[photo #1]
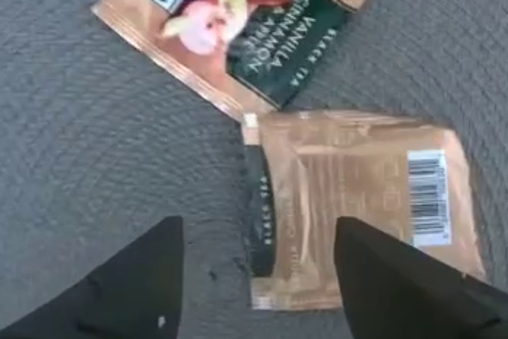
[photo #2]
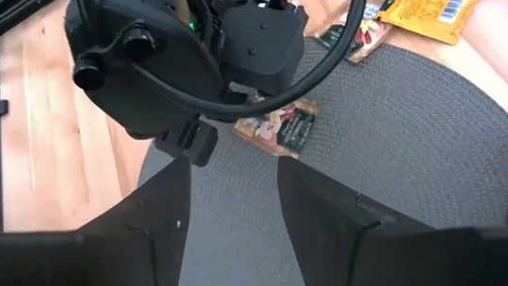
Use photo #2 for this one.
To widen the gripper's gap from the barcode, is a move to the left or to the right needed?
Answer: left
